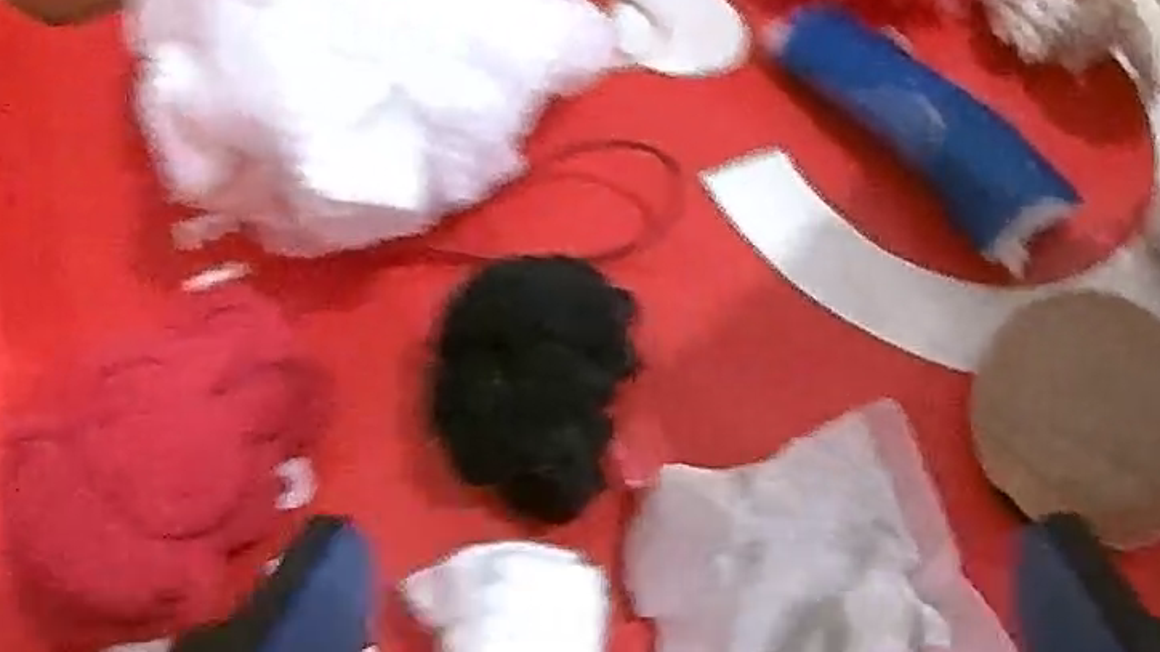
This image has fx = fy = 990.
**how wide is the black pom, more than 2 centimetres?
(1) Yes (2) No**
(1)

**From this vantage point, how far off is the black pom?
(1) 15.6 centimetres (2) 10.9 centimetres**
(1)

